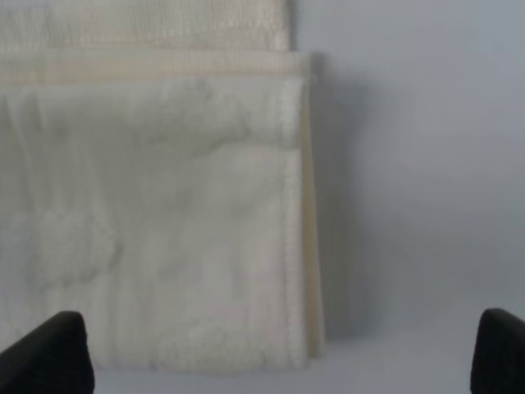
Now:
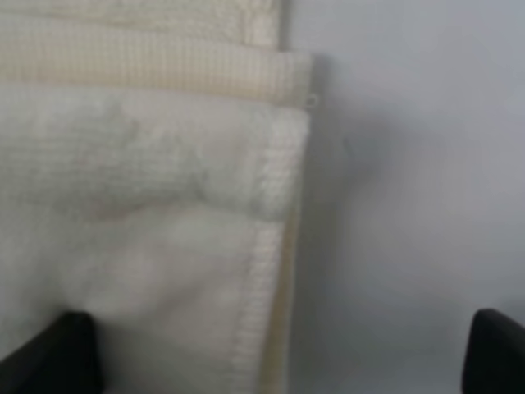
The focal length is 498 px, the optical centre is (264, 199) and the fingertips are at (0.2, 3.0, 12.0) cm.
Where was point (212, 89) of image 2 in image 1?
[251, 73]
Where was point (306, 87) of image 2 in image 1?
[308, 70]
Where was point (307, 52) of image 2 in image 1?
[308, 51]
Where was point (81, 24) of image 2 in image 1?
[179, 50]
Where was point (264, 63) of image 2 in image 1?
[280, 58]
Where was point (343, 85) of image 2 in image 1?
[335, 68]
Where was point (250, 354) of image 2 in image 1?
[293, 243]
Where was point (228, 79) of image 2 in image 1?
[260, 69]
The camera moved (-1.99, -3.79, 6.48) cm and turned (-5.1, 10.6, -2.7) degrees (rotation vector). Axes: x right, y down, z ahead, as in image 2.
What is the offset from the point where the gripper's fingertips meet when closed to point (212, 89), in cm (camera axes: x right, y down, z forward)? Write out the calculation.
Same point in image 1: (251, 73)
Lens distortion: small
Corrected for the turn = (251, 73) rotated by (5.1, -10.6, 2.7) degrees = (163, 18)
Parallax in y = 18 - 89 = -71 px
Pixels from centre = 18 - 199 = -181 px
Depth = (focal length * move down - pixels from centre * move ahead) / parallax = (498 * (-3.79) - (-181) * 6.48) / (-71) = (-1887.42 - (-1172.88)) / (-71) = -714.54 / (-71) = 10.1 cm
Right of the camera = (x - centre x) * depth / focal length = (212 - 264) * 10.1 / 498 = -1.1 cm
Down from the camera = (y - centre y) * depth / focal length = (89 - 199) * 10.1 / 498 = -2.2 cm
Offset = (right, down, depth) - fingertips = (-1.1, -2.2, 10.1) - (0.2, 3.0, 12.0) = (-1.3, -5.2, -1.9) cm
Would the fingertips close on that exact spot? no
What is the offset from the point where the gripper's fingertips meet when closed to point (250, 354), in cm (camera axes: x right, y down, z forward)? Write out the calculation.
Same point in image 1: (293, 243)
Lens distortion: small
Corrected for the turn = (293, 243) rotated by (5.1, -10.6, 2.7) degrees = (199, 198)
Parallax in y = 198 - 354 = -156 px
Pixels from centre = 198 - 199 = -1 px
Depth = (focal length * move down - pixels from centre * move ahead) / parallax = (498 * (-3.79) - (-1) * 6.48) / (-156) = (-1887.42 - (-6.48)) / (-156) = -1880.94 / (-156) = 12.1 cm
Right of the camera = (x - centre x) * depth / focal length = (250 - 264) * 12.1 / 498 = -0.3 cm
Down from the camera = (y - centre y) * depth / focal length = (354 - 199) * 12.1 / 498 = 3.8 cm
Offset = (right, down, depth) - fingertips = (-0.3, 3.8, 12.1) - (0.2, 3.0, 12.0) = (-0.5, 0.8, 0.1) cm
Would the fingertips close on that exact spot? yes
